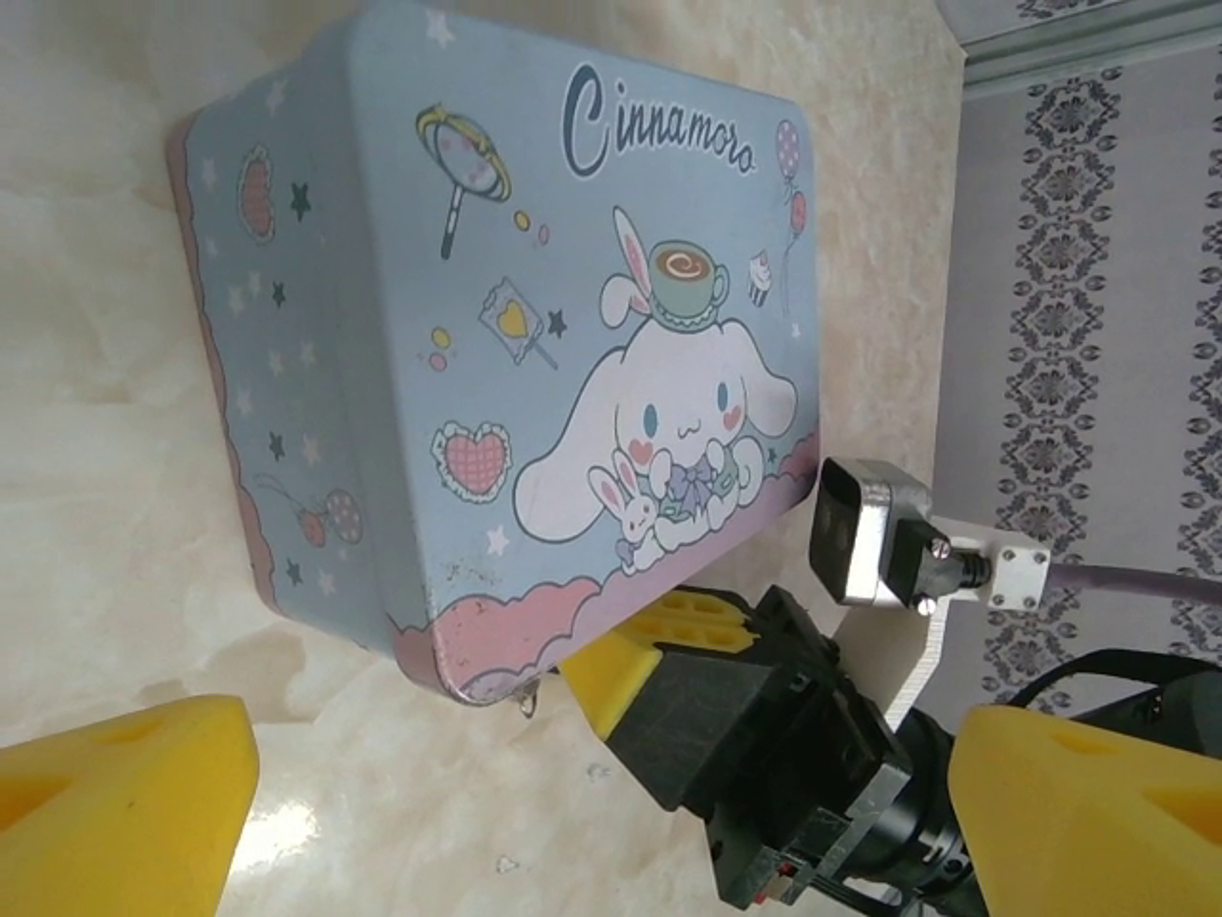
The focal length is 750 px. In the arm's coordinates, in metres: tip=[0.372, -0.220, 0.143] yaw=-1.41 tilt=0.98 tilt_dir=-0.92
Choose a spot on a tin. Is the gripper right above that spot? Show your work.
Tin: at (516, 325)
Going straight down, the gripper lands at: (164, 594)
Error right in the image ≈ 0.034 m
Error up in the image ≈ 0.058 m
Image right, in the arm's axes = (cos(yaw), sin(yaw)) = (cos(-1.41), sin(-1.41)) = (0.160, -0.987)
Image up, in the arm's axes = (-sin(yaw), cos(yaw)) = (0.987, 0.160)
Move = error right × image right + error up × image up = 0.034 × (0.160, -0.987) + 0.058 × (0.987, 0.160) = (0.063, -0.024) m
New position = tip + move = (0.372, -0.220) + (0.063, -0.024) = (0.435, -0.244) m
Length of the move = √(0.063² + (-0.024)²) = 0.067 m
Lined up (within 0.02 m)? 0.067 ≥ 0.02, so no
